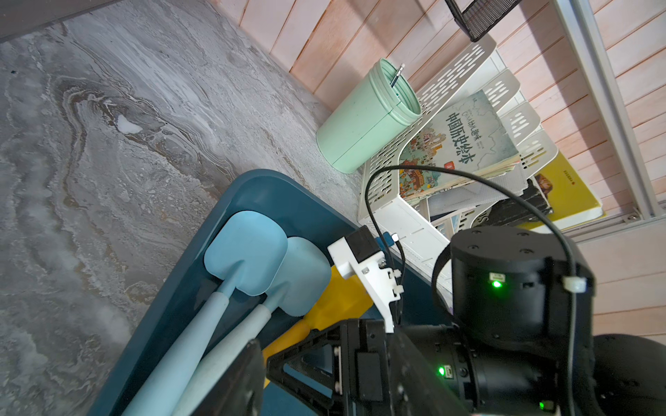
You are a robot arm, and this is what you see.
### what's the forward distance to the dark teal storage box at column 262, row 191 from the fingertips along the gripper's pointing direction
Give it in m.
roughly 0.161 m

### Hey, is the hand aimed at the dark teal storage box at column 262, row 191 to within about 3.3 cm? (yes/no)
no

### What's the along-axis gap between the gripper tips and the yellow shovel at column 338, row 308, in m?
roughly 0.112 m

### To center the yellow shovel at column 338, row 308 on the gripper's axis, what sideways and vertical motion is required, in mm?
12 mm to the right, 105 mm down

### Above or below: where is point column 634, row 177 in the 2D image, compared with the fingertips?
above

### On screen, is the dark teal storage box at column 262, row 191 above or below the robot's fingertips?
above

